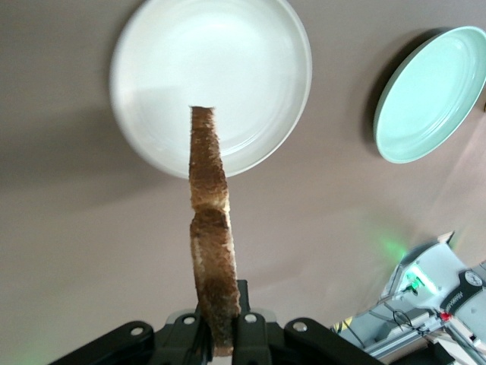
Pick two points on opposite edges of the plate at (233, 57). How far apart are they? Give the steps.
Real size ≈ 20.1 cm
Opposite edges: (110, 88), (309, 88)
Size in the image = 309 - 110 = 199 px
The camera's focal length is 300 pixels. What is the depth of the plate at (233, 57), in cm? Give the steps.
Depth = focal length · real size / size in the image = 300 · 20.1 / 199 = 30.3 cm
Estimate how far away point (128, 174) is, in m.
0.33
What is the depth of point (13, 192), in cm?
28.8
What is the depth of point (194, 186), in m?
0.13
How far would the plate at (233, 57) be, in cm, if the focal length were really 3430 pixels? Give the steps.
Depth = focal length · real size / size in the image = 3430 · 20.1 / 199 = 346.4 cm
